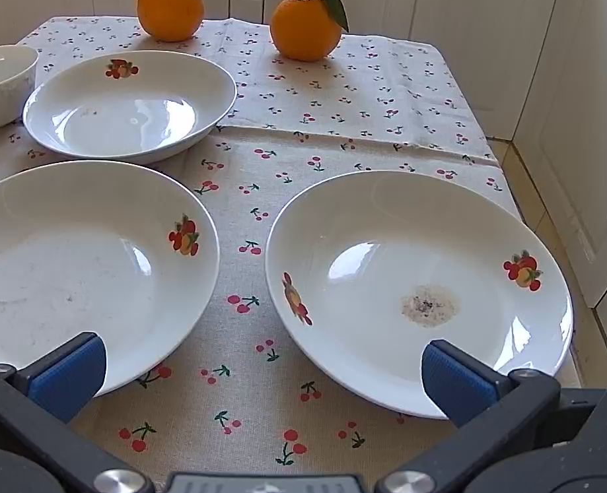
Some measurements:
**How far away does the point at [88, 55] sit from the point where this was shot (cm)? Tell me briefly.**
Relative to the camera, the point at [88, 55] sits at a depth of 51.6 cm.

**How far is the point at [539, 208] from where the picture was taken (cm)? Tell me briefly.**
Measured from the camera, the point at [539, 208] is 119.8 cm away.

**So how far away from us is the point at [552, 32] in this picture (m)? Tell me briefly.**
The point at [552, 32] has a depth from the camera of 1.111 m.

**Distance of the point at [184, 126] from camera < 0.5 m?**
yes

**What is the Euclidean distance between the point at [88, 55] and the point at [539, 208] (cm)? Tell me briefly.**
From the point at [88, 55] to the point at [539, 208] it is 112.4 cm.

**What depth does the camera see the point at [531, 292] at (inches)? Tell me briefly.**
From the lens, the point at [531, 292] is about 11.3 in away.

